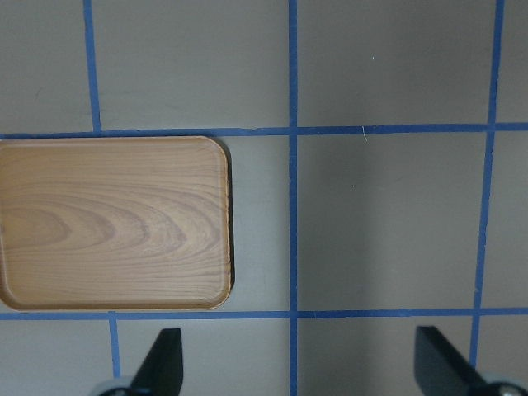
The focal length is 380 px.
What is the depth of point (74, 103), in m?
0.471
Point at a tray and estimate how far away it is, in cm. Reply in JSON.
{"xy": [114, 223], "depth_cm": 49.2}
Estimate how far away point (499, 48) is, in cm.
45.3
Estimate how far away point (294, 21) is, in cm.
45.2
